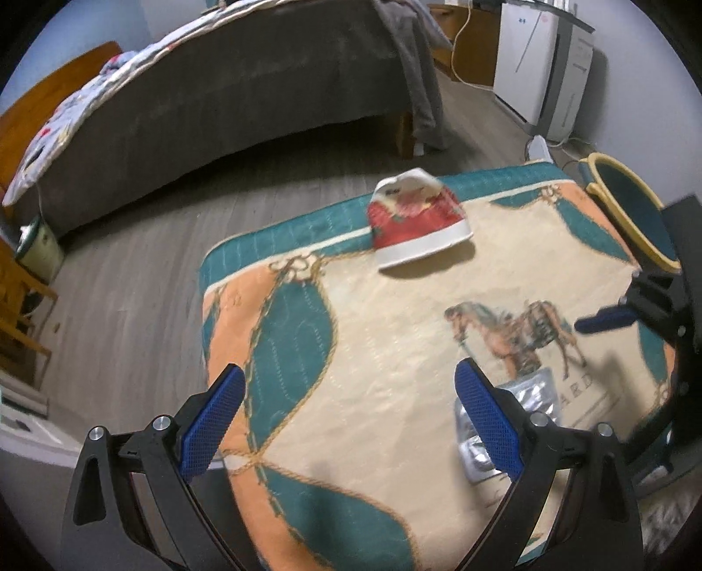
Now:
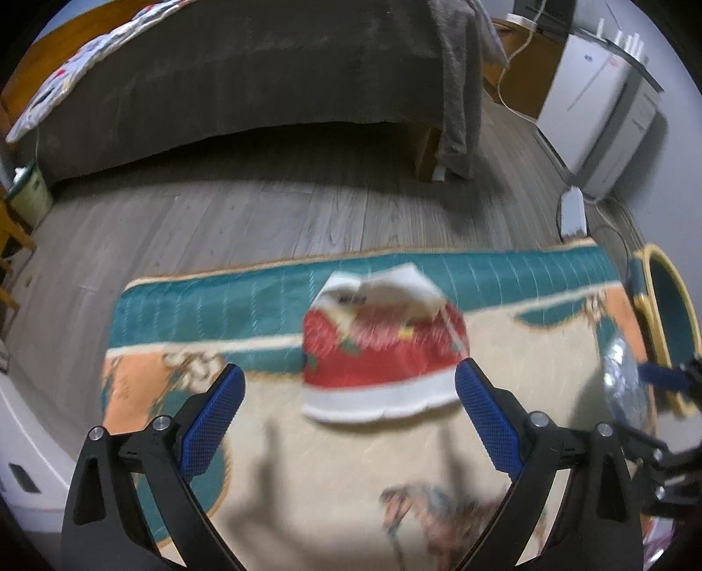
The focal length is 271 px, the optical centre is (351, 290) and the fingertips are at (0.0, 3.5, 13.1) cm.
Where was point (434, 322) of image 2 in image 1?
[439, 197]
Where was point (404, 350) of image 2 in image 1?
[428, 214]
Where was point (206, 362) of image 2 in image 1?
[304, 259]
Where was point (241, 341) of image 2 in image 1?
[326, 241]
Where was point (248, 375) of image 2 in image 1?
[337, 257]
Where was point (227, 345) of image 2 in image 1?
[317, 245]
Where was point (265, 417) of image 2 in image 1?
[355, 280]
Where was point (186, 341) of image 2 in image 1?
[286, 251]
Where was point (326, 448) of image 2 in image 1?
[400, 289]
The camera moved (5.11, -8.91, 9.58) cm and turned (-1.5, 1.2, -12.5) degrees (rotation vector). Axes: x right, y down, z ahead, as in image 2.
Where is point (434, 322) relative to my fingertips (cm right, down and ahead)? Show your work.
Same point in image 1: (439, 197)
Lens distortion: too large to triangulate
Depth by eye ≈ 13.5 cm
Right of the camera ≈ 4.3 cm
Down from the camera ≈ 1.6 cm
Offset = (right, down, depth) - fingertips = (4.3, 1.6, 13.5) - (0.0, 3.5, 13.1) = (4.3, -1.9, 0.4) cm
Would the fingertips close on that exact spot? maybe
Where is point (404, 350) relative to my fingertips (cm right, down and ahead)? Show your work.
Same point in image 1: (428, 214)
Lens distortion: small
Without the rotation = (428, 214) rotated by (1.5, -1.2, 12.5) degrees = (438, 225)
Parallax in y = 225 - 350 = -125 px
Pixels from centre = 225 - 290 = -65 px
Depth = (focal length · move down - pixels from centre · move ahead) / parallax = (271 · (-8.91) - (-65) · 9.58) / (-125) = (-2414.61 - (-622.7)) / (-125) = -1791.91 / (-125) = 14.3 cm
Right of the camera ≈ 2.9 cm
Down from the camera ≈ 3.3 cm
Offset = (right, down, depth) - fingertips = (2.9, 3.3, 14.3) - (0.0, 3.5, 13.1) = (2.9, -0.2, 1.2) cm
Would the fingertips close on that exact spot? maybe
